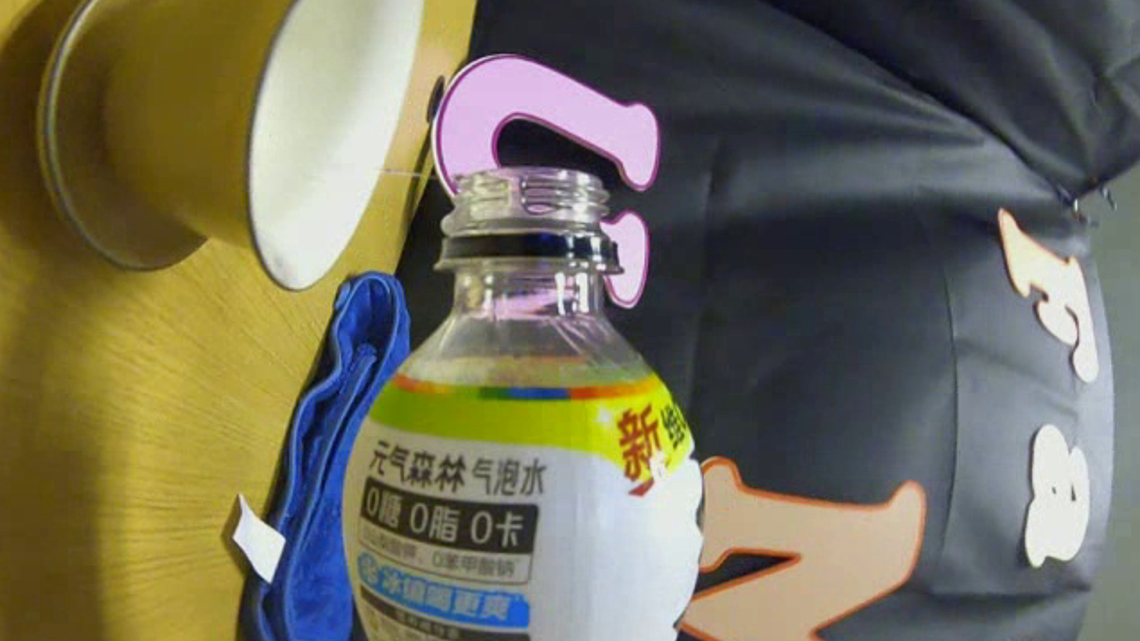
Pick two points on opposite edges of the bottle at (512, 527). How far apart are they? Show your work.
Real size ≈ 4.9 cm
Edges: (345, 527), (697, 527)
Size in pixels = 697 - 345 = 352 px
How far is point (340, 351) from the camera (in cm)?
37.7
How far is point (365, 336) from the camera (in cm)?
41.3
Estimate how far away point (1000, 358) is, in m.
0.65
